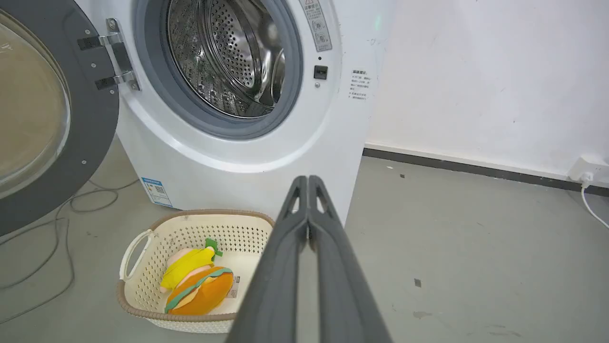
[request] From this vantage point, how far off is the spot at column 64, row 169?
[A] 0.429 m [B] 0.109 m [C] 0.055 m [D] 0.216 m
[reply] [A] 0.429 m
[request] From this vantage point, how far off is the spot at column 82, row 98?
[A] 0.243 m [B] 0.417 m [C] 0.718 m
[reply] [B] 0.417 m
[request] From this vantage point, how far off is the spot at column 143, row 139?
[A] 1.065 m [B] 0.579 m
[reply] [B] 0.579 m
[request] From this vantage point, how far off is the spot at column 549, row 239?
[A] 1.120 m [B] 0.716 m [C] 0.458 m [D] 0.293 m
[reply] [B] 0.716 m
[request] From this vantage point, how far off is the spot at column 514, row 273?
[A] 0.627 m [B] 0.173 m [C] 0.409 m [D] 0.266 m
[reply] [A] 0.627 m
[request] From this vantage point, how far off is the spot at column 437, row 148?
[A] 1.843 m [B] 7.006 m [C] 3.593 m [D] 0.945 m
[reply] [D] 0.945 m
